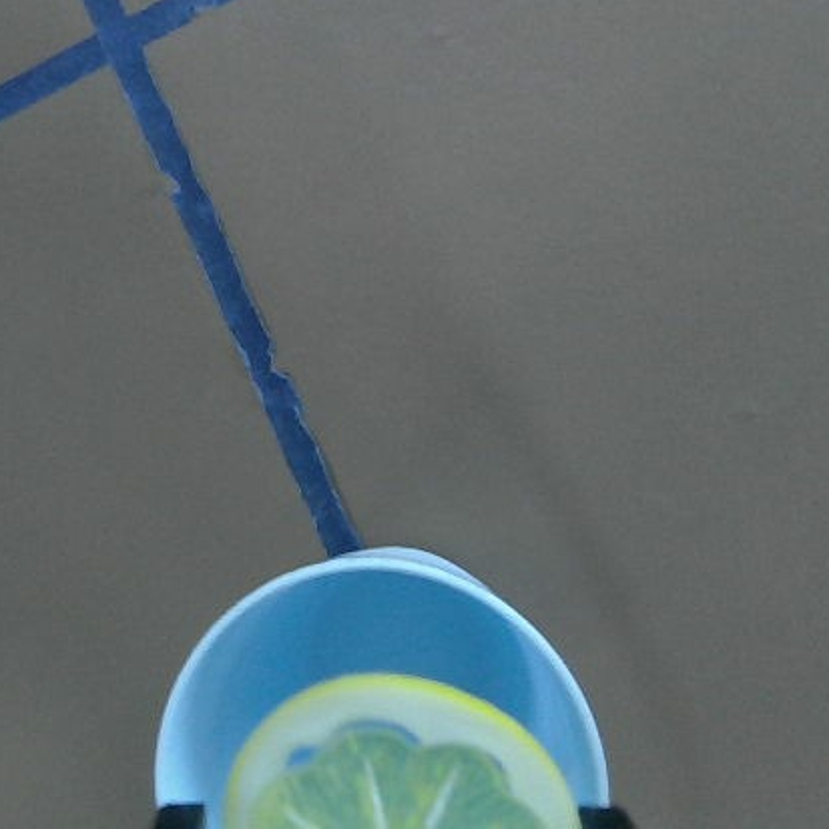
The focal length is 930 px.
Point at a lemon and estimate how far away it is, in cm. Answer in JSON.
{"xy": [364, 749], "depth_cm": 13.6}
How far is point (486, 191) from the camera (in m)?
0.245
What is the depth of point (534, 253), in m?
0.242
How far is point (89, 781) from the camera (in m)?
0.251
